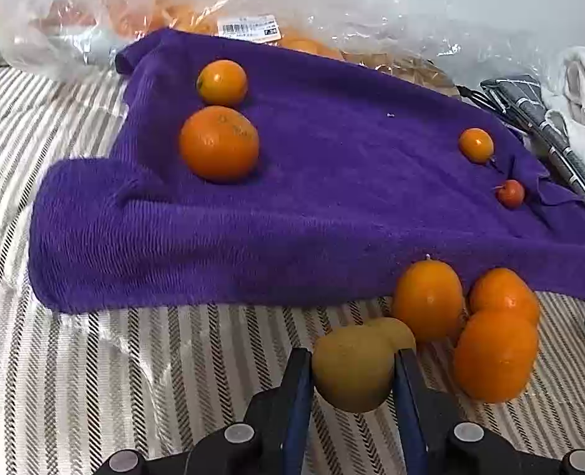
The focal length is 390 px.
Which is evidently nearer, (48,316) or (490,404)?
(48,316)

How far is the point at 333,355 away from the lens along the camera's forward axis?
0.108 m

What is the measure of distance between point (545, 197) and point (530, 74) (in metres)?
0.213

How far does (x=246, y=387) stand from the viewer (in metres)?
0.128

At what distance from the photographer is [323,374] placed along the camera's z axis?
0.108m

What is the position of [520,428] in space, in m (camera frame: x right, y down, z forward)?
(0.103, 0.089, 0.139)

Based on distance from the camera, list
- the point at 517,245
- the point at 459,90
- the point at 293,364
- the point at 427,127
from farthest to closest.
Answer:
the point at 459,90 → the point at 427,127 → the point at 517,245 → the point at 293,364

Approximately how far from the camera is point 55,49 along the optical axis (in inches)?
9.15

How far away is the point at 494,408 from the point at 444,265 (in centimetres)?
7.1

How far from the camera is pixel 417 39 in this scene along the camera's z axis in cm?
37.1

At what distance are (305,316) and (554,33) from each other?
66.6 cm

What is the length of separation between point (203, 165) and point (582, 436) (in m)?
0.243

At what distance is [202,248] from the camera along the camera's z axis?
5.04 inches

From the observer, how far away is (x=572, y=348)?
0.616 ft

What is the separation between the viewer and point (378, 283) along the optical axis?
160 millimetres

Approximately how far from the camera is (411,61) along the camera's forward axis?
384 mm

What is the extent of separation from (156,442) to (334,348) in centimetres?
6.6

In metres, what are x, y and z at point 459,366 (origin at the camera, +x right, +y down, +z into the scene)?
(0.067, 0.053, 0.140)

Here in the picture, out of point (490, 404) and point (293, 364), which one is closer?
point (293, 364)

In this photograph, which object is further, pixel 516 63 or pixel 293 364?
pixel 516 63

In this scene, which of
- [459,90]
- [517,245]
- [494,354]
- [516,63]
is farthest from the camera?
[459,90]

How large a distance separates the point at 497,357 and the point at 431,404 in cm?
6.5

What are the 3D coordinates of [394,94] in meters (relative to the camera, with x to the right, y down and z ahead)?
(0.089, -0.131, 0.323)
